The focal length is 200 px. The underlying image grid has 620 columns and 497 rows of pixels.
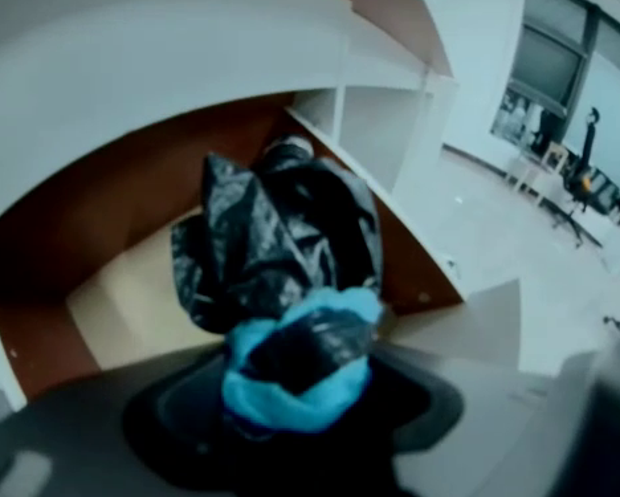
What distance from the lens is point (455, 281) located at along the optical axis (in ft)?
0.58

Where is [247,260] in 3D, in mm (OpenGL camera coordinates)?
(-29, -6, -88)

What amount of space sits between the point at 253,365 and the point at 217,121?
171 millimetres

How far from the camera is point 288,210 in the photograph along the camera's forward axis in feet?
0.35

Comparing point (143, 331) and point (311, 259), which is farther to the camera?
point (143, 331)

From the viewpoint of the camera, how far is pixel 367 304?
0.10m

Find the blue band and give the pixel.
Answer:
(300, 387)

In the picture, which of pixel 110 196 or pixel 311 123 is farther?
pixel 311 123

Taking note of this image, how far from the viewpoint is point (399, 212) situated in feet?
0.58

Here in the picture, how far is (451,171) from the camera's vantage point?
1.60 meters

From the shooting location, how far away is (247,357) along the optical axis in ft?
0.27

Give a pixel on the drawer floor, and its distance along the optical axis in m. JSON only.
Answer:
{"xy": [121, 300], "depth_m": 0.131}

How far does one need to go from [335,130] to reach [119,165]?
0.18m

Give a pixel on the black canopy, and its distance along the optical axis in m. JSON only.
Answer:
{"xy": [280, 235], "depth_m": 0.093}

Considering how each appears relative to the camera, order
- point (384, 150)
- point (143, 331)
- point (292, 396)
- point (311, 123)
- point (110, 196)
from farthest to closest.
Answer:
point (384, 150) > point (311, 123) > point (143, 331) > point (110, 196) > point (292, 396)

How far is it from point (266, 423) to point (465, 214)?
5.198 ft

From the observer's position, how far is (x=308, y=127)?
172 millimetres

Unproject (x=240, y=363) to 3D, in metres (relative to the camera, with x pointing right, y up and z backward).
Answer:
(-0.031, -0.054, -0.082)

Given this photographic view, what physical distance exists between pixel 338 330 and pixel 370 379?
32mm

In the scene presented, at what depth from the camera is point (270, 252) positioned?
9.0 centimetres
